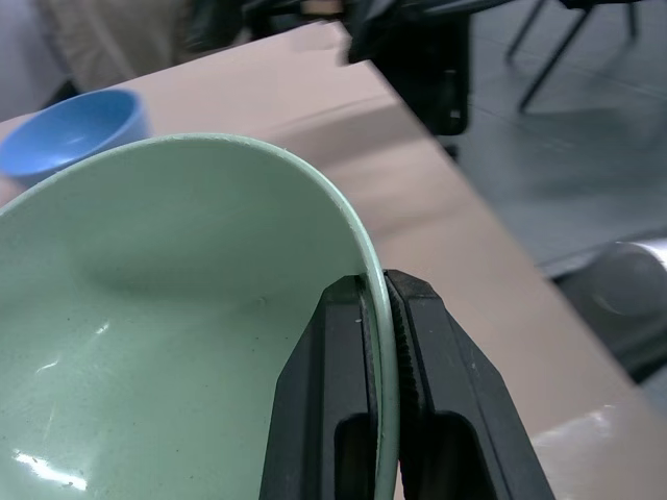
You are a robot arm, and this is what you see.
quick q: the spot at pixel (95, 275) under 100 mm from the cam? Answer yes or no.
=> no
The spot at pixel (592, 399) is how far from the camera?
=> Around 196 mm.
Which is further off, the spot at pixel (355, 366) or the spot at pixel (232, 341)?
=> The spot at pixel (232, 341) is more distant.
